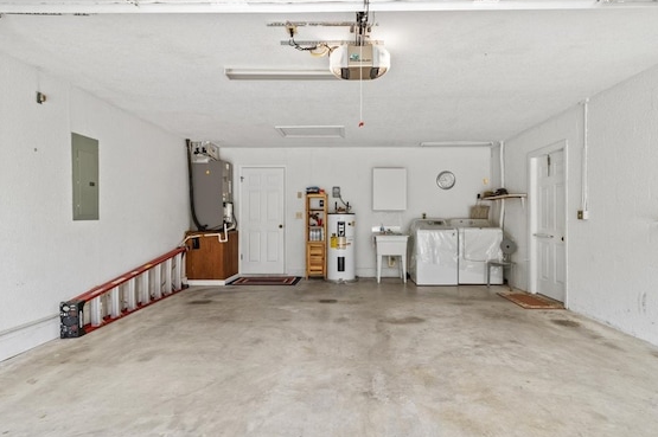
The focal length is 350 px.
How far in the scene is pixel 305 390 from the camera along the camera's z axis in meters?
2.37

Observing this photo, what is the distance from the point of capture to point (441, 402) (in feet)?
7.09

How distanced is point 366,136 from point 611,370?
4.61 meters

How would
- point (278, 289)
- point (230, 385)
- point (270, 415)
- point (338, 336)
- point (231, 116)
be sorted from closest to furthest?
point (270, 415)
point (230, 385)
point (338, 336)
point (231, 116)
point (278, 289)

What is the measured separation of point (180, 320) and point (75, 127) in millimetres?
2403

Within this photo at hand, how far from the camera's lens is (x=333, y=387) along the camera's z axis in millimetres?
2396

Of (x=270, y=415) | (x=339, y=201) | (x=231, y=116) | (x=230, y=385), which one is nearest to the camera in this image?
(x=270, y=415)

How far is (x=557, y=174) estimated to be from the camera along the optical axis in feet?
15.6

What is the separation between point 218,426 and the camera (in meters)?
1.97

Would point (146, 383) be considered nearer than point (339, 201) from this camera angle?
Yes

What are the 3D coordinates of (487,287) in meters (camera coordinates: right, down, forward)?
(2.72, 1.18, 5.81)

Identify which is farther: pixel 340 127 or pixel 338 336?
pixel 340 127

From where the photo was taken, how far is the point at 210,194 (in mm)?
6587

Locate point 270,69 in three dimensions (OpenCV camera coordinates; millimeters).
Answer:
(-534, -1394, 3373)

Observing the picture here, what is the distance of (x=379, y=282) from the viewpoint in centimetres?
642

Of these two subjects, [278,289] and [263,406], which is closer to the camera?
[263,406]

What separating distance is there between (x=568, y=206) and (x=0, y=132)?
5.97 meters

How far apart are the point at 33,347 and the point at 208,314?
5.32ft

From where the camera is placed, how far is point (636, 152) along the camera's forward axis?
10.7 feet

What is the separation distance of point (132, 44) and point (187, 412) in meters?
2.76

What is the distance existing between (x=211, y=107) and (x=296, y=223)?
3110 millimetres

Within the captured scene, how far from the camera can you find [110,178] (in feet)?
14.9

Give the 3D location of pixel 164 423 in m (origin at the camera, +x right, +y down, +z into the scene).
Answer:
(-0.94, 1.18, 2.04)
